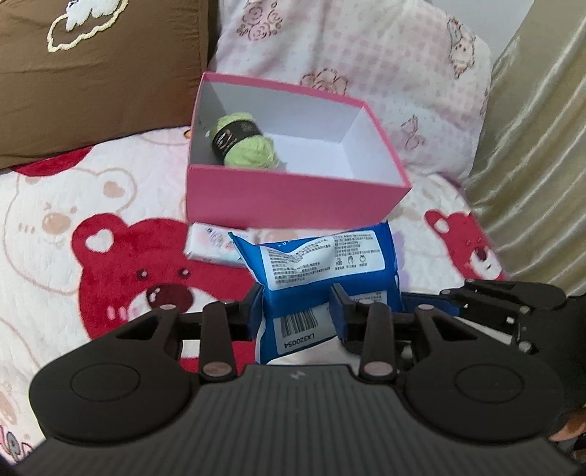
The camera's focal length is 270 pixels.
The spot at 324,301 lies at roughly 15 cm from the camera.
The photo places the pink box seen at 293,197 at a depth of 32 cm.
Of the pair the green yarn ball seen at 249,146 and the pink patterned pillow seen at 366,65, the one farther out is the pink patterned pillow.
From the viewpoint of this photo, the blue wipes packet seen at 322,256 is 16 cm away.
The distance separating the blue wipes packet seen at 322,256 and the small tissue pack seen at 208,247 is roughly 19 cm.
